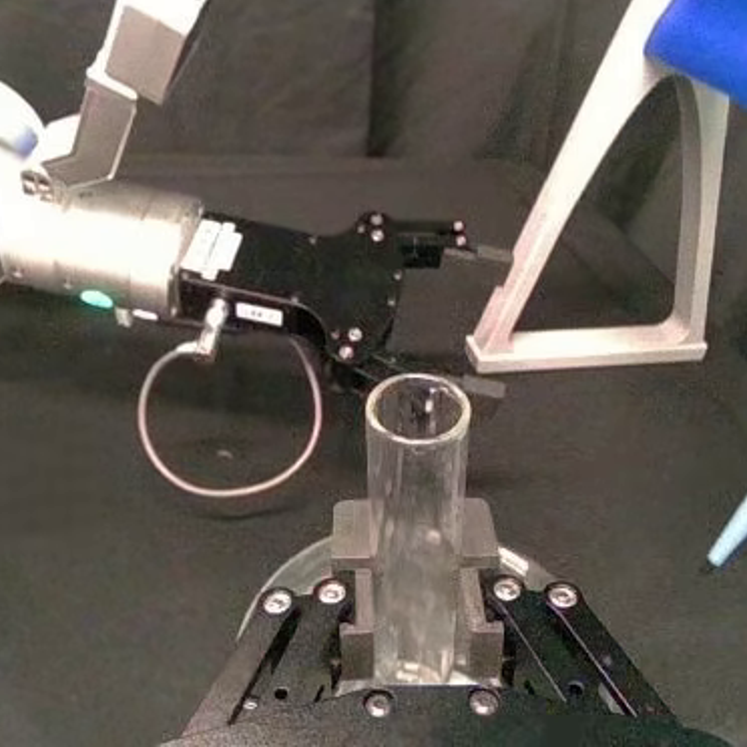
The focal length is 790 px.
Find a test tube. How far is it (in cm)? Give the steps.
Pixel: (418, 414)
Edges: (372, 529), (460, 529)
Span in pixels = 460 - 372 = 88 px
Physical span ≈ 1.5 cm
Distance from the camera = focal length × physical span / span in pixels = 790 × 1.5 / 88 = 13.5 cm
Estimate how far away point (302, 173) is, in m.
0.753
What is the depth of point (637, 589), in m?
0.371
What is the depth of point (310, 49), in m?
0.743
